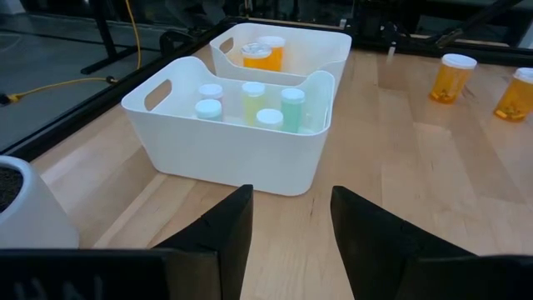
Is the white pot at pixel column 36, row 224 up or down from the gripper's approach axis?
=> Down.
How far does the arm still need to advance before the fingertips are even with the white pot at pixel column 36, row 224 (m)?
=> About 0.049 metres.
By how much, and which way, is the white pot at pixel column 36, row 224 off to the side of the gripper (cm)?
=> Left 16.0 centimetres.
